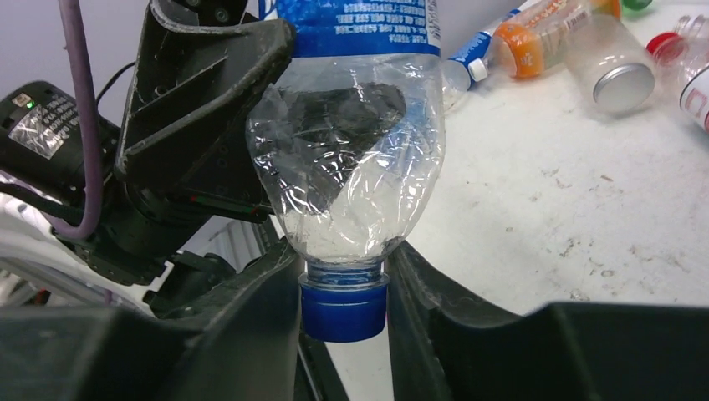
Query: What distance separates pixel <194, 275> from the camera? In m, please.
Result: 0.384 metres
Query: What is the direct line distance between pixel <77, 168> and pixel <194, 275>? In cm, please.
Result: 21.0 centimetres
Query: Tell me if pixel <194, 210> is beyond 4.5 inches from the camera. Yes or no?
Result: Yes
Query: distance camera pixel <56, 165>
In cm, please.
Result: 19.5 centimetres
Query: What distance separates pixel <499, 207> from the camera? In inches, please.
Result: 16.4 inches
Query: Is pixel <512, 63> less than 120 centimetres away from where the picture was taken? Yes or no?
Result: Yes
